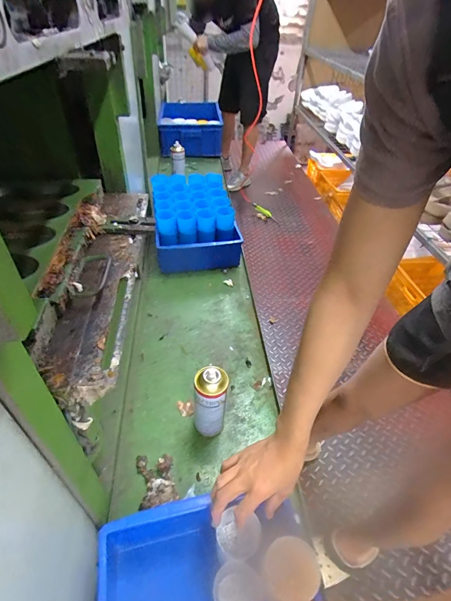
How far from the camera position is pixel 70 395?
1.301 ft

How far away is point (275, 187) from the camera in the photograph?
7.387 ft

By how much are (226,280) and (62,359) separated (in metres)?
0.650

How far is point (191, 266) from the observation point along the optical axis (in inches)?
40.67

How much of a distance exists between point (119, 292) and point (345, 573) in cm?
85.4

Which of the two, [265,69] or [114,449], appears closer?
[114,449]

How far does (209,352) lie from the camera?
2.718 ft

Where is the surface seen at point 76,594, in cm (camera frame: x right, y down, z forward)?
(-20.4, 40.4, 45.1)

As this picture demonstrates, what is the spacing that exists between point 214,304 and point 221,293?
50 mm

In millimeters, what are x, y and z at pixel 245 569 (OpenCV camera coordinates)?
(28, 376, 459)

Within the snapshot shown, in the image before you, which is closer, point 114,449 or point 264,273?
point 114,449

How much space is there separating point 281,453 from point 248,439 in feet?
0.842

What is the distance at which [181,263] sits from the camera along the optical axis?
1.016 meters

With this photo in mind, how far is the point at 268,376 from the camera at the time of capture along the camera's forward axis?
0.781 metres

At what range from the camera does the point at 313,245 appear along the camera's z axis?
1.857m

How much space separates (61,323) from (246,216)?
1662 millimetres

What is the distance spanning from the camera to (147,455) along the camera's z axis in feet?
2.067

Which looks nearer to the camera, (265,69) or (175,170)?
(175,170)

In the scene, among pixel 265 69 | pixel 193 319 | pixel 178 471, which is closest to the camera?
pixel 178 471

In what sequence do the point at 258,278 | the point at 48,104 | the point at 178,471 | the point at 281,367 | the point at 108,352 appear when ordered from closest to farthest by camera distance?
1. the point at 108,352
2. the point at 48,104
3. the point at 178,471
4. the point at 281,367
5. the point at 258,278

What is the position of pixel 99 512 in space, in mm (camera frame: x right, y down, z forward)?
(-199, 337, 520)

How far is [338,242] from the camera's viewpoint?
35.6cm

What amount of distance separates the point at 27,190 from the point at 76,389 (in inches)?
18.19
